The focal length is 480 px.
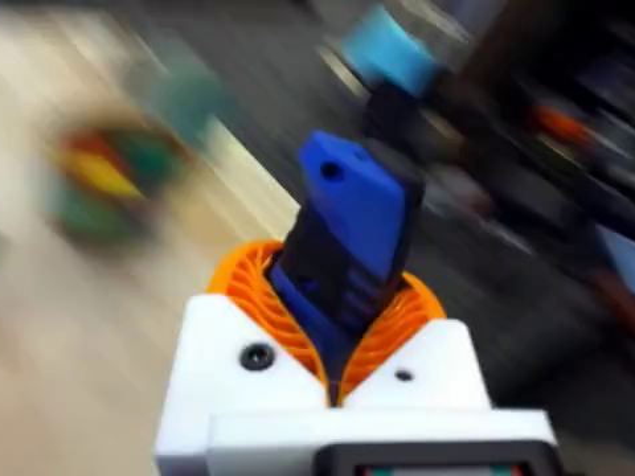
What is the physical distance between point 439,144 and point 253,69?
4.989ft

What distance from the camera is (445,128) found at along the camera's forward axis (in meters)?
2.862

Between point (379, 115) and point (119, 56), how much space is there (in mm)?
1497

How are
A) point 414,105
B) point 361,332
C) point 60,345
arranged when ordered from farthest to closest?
1. point 414,105
2. point 60,345
3. point 361,332

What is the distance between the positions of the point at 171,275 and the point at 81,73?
42.2 centimetres

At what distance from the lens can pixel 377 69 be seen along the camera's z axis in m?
1.936

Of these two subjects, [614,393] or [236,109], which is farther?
[236,109]

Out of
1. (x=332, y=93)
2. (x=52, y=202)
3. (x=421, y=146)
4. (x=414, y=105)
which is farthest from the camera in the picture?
(x=332, y=93)

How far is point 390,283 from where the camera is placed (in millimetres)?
152

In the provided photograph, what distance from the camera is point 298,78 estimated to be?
3.418 m

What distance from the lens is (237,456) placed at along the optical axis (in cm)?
9.5

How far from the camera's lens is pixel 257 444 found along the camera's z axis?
95mm

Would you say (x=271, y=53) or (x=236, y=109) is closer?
(x=236, y=109)

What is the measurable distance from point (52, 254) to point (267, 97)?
8.774 feet

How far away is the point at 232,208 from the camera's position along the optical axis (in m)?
0.638

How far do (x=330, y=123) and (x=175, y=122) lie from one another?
2.533 meters

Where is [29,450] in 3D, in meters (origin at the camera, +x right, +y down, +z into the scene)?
(-0.199, 0.147, 0.341)

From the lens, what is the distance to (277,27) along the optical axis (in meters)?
4.093

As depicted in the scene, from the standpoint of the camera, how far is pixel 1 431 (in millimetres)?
343

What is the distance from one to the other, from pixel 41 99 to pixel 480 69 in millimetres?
3248

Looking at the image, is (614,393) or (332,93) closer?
(614,393)

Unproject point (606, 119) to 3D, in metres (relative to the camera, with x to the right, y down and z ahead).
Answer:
(1.927, -0.791, 3.181)

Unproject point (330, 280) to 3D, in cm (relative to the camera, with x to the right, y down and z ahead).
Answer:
(0.4, 1.4, 15.6)
